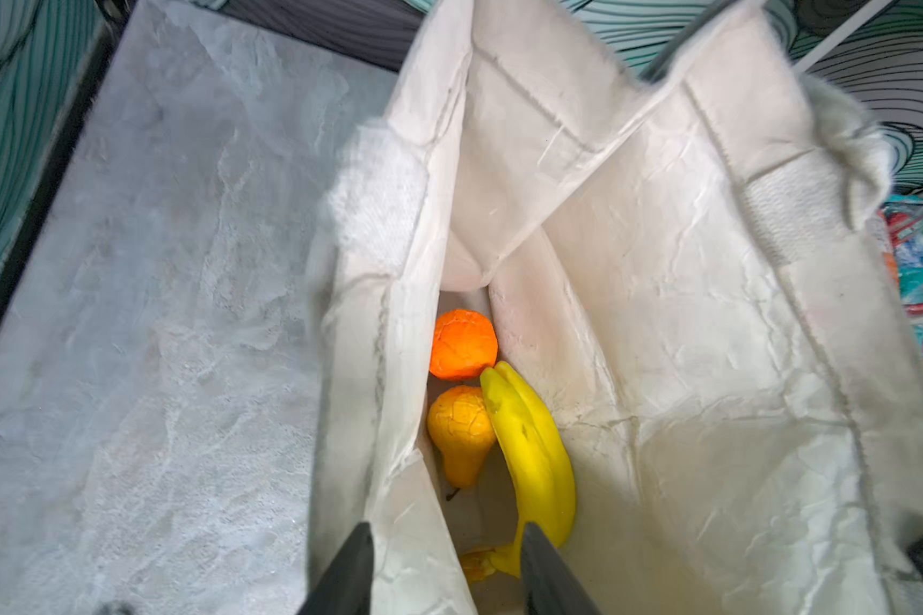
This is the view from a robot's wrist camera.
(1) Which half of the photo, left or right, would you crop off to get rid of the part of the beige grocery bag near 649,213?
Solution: Right.
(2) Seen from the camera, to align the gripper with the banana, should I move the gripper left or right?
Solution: Right.
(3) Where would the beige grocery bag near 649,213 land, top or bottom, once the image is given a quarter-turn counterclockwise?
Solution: Top.
